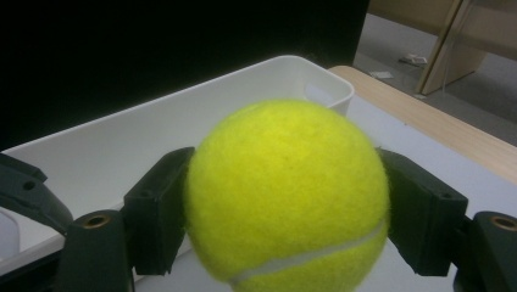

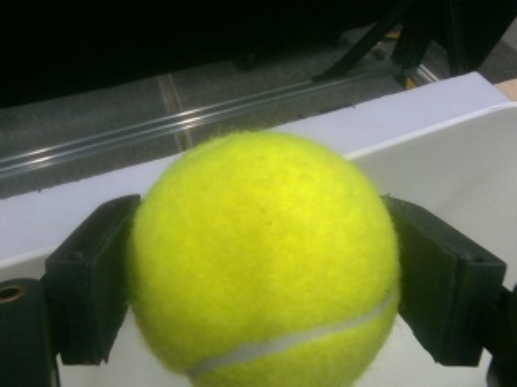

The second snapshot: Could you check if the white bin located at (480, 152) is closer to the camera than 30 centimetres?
Yes
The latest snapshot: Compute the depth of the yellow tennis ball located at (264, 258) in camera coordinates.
6.7 centimetres
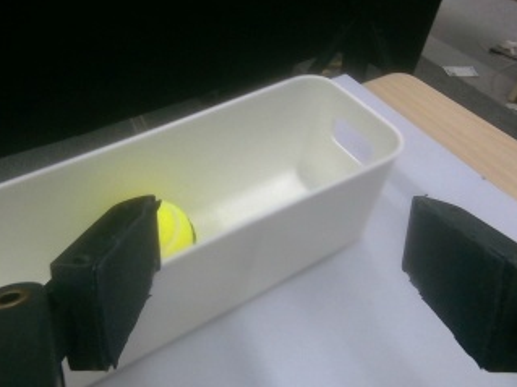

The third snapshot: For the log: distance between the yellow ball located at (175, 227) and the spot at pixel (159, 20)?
96.7 centimetres
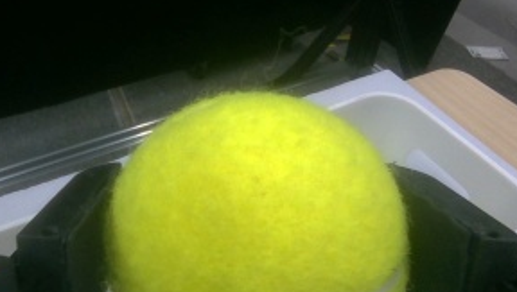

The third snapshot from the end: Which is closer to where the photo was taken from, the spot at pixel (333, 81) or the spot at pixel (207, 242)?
The spot at pixel (207, 242)
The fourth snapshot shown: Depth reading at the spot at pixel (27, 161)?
112.0 centimetres
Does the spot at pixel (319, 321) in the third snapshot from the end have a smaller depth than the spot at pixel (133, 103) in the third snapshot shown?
Yes
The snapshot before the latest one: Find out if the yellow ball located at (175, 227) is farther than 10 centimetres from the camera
Yes
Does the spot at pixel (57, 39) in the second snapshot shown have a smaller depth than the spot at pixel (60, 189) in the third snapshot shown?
No
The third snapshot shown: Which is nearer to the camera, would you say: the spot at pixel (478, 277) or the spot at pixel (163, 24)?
The spot at pixel (478, 277)
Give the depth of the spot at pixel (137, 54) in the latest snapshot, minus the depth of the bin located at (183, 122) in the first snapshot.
87.3 centimetres
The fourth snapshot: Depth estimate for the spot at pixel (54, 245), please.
6.1 centimetres
